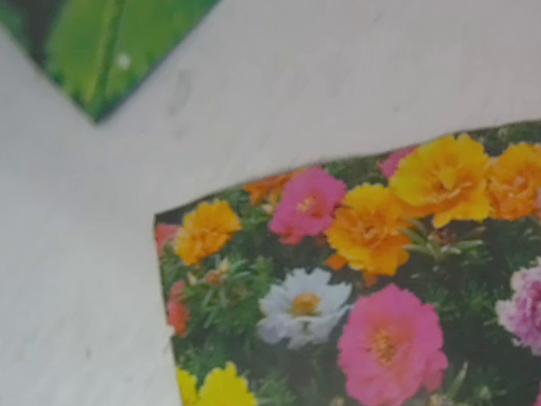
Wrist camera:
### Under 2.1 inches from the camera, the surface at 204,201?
No.

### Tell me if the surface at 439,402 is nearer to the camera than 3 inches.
No.

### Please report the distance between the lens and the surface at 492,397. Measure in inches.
Approx. 3.5 inches.

